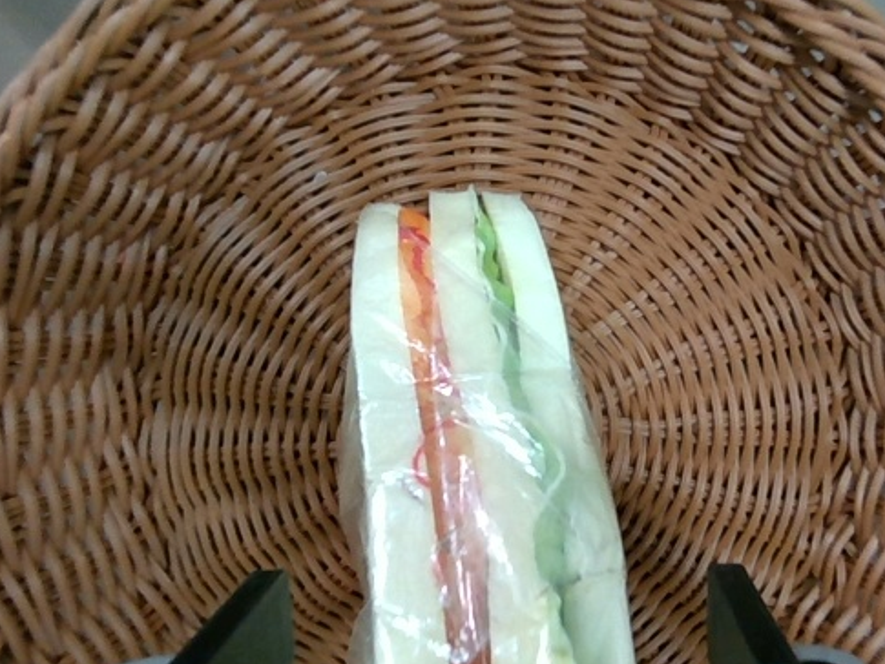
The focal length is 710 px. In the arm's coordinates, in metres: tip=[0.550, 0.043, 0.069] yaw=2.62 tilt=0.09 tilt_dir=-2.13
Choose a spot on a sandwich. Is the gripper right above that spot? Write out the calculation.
Sandwich: at (478, 493)
Where the gripper would land: (495, 545)
Error right in the image ≈ 0.000 m
Error up in the image ≈ 0.021 m
Image right, in the arm's axes = (cos(yaw), sin(yaw)) = (cos(2.62), sin(2.62)) = (-0.867, 0.498)
Image up, in the arm's axes = (-sin(yaw), cos(yaw)) = (-0.498, -0.867)
Move = error right × image right + error up × image up = 0.000 × (-0.867, 0.498) + 0.021 × (-0.498, -0.867) = (-0.010, -0.018) m
New position = tip + move = (0.550, 0.043) + (-0.010, -0.018) = (0.540, 0.025) m
Distance to move = √((-0.010)² + (-0.018)²) = 0.021 m
Lined up (within 0.02 m)? 0.021 ≥ 0.02, so no
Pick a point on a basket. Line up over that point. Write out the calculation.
Basket: at (816, 236)
Where the gripper would land: (495, 545)
Error right in the image ≈ 0.095 m
Error up in the image ≈ 0.072 m
Image right, in the arm's axes = (cos(yaw), sin(yaw)) = (cos(2.62), sin(2.62)) = (-0.867, 0.498)
Image up, in the arm's axes = (-sin(yaw), cos(yaw)) = (-0.498, -0.867)
Move = error right × image right + error up × image up = 0.095 × (-0.867, 0.498) + 0.072 × (-0.498, -0.867) = (-0.118, -0.015) m
New position = tip + move = (0.550, 0.043) + (-0.118, -0.015) = (0.432, 0.028) m
Distance to move = √((-0.118)² + (-0.015)²) = 0.119 m
Lined up to begin with (within 0.02 m)? 0.119 ≥ 0.02, so no
